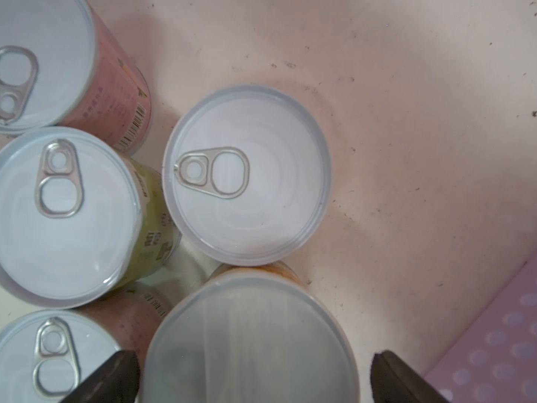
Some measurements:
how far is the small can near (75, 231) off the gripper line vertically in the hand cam 1.4 inches up.
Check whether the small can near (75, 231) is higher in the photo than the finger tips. Yes.
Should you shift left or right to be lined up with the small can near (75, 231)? Left.
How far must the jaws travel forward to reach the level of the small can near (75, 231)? 1.4 inches.
